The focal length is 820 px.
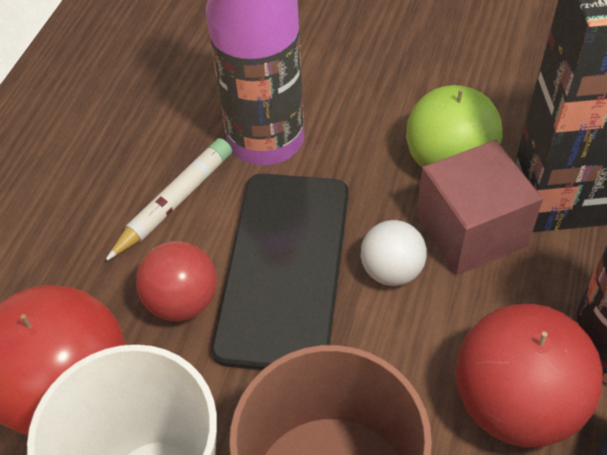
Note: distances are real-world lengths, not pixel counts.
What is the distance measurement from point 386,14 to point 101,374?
391 millimetres

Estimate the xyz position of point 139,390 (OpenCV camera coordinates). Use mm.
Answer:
(-83, 83, 416)

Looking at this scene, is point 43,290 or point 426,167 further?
point 426,167

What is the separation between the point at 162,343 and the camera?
49.4 cm

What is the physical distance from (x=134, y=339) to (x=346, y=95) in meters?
0.24

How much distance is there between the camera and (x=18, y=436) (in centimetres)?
46.2

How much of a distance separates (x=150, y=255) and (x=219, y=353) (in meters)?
0.07

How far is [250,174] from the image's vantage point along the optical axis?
1.863 feet

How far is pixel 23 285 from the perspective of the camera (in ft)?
1.71

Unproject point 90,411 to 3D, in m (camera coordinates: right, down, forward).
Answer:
(-0.106, 0.091, 0.409)

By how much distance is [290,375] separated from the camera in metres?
0.40

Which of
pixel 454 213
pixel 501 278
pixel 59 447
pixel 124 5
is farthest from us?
pixel 124 5

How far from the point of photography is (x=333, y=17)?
2.163 feet

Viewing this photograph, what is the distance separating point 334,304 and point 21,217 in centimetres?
22.1

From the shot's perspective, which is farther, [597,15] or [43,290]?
[43,290]

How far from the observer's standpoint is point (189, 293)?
470 millimetres

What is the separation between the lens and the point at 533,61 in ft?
2.04
